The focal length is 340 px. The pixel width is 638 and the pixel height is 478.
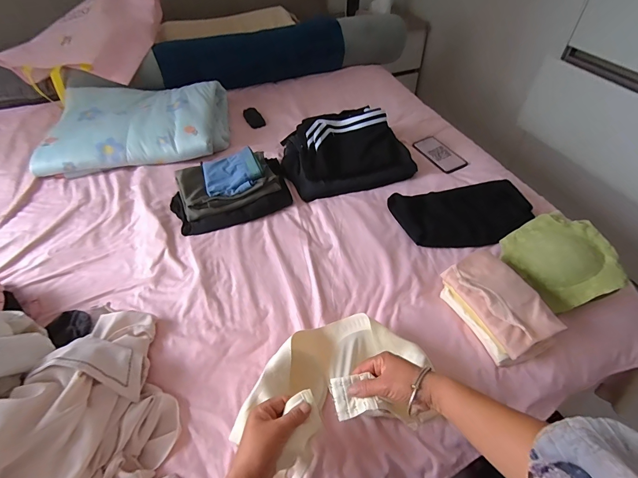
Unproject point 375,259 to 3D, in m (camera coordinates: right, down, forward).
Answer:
(0.121, 0.044, 0.734)

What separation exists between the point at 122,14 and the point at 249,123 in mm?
598

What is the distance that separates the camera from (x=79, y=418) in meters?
0.478

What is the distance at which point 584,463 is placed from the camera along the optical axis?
0.999 ft

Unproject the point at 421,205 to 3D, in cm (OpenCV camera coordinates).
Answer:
(24.0, -7.8, 79.6)

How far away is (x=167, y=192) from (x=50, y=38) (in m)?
0.807

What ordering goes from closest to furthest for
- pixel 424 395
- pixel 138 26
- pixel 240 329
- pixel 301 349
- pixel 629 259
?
pixel 424 395, pixel 301 349, pixel 240 329, pixel 138 26, pixel 629 259

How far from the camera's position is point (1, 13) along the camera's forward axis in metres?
1.432

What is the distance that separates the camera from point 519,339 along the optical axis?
557mm

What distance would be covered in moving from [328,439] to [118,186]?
2.758 feet

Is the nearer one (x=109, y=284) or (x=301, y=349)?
(x=301, y=349)

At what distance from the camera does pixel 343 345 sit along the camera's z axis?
0.579 metres

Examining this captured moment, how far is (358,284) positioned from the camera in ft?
2.311

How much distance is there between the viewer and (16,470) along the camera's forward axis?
17.19 inches

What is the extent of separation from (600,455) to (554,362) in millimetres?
324

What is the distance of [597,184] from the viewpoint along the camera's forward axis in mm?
1223

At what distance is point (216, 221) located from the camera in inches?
32.03

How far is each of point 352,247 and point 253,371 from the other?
332 mm

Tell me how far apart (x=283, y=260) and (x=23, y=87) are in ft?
4.209

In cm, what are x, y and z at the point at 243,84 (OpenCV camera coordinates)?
(-29.0, -59.7, 131.2)

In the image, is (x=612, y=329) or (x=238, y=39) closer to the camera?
(x=612, y=329)

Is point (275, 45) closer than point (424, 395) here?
No

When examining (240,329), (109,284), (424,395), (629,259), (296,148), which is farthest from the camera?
(629,259)
